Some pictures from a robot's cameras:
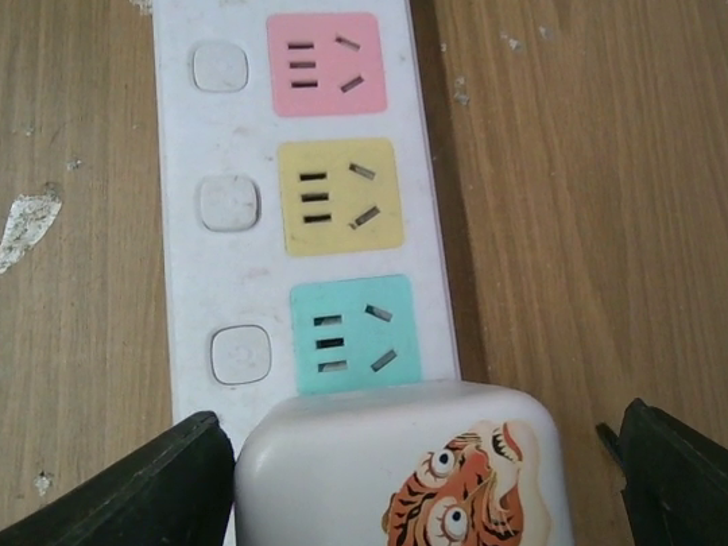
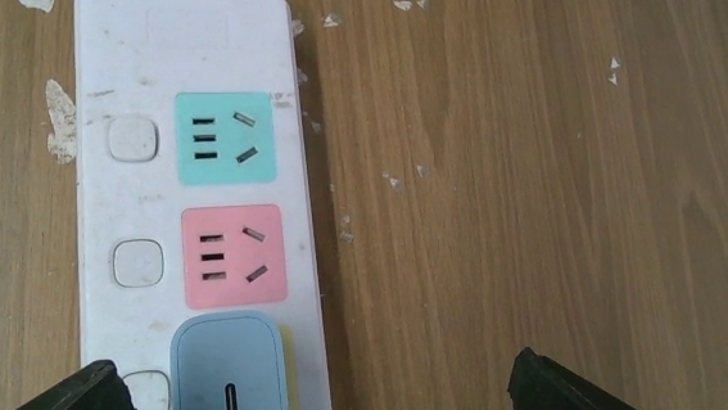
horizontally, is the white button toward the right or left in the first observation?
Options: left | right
left
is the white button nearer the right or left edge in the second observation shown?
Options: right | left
left
